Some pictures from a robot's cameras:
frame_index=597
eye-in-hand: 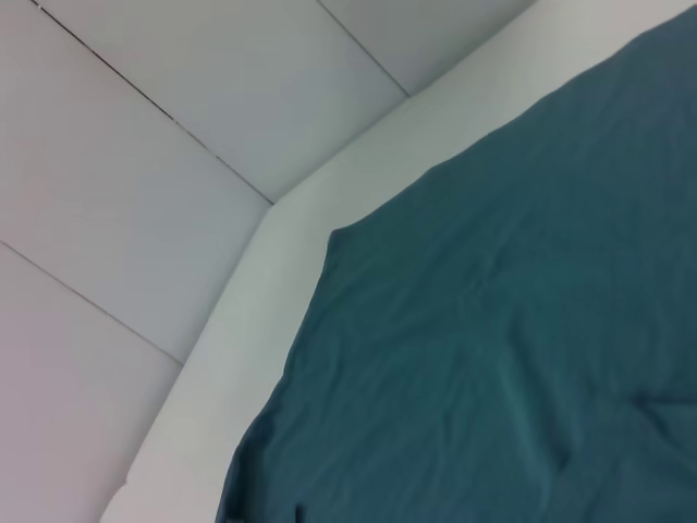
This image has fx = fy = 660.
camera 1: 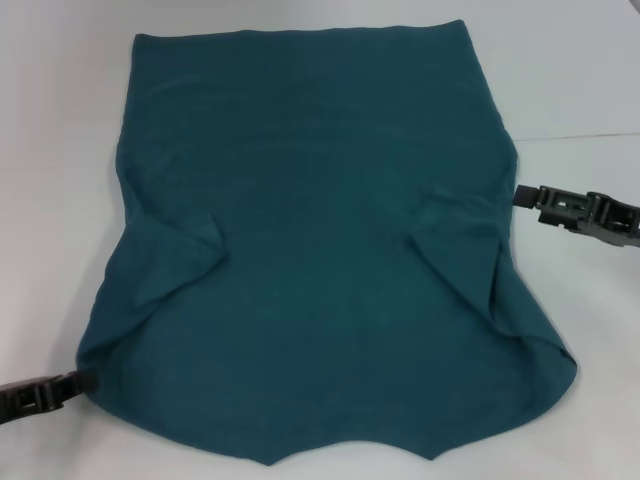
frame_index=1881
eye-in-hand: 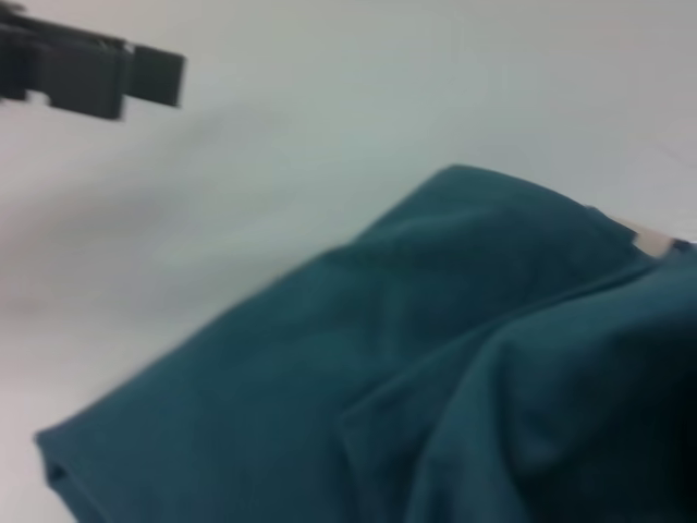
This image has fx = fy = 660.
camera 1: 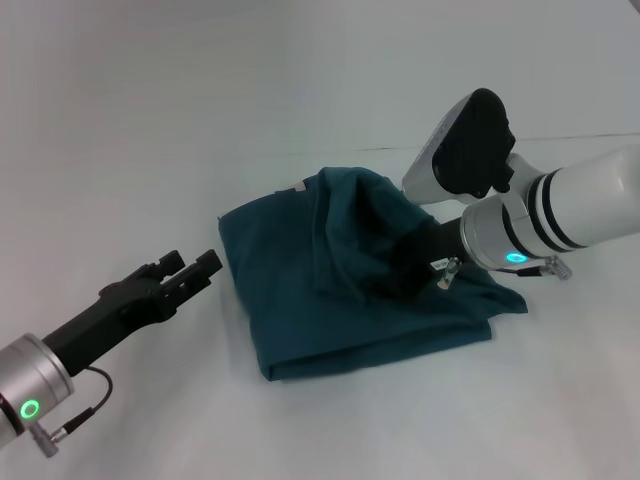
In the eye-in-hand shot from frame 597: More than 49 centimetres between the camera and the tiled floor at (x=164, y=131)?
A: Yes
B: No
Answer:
A
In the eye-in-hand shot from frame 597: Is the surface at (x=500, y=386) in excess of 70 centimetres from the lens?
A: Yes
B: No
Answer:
B
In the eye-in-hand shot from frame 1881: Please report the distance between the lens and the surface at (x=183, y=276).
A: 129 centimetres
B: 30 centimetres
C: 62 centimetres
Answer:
B
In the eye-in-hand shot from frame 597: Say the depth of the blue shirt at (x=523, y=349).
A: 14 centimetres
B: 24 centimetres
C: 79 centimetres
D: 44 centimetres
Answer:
D
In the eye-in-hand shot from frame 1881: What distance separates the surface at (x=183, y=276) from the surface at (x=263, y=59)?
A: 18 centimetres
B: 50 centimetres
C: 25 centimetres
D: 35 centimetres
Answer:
A
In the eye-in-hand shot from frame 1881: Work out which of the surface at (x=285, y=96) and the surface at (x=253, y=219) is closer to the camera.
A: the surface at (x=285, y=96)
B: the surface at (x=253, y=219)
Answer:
B
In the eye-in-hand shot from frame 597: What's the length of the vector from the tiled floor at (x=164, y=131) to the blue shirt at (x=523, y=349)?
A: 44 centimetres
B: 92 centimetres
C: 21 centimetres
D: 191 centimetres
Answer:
B
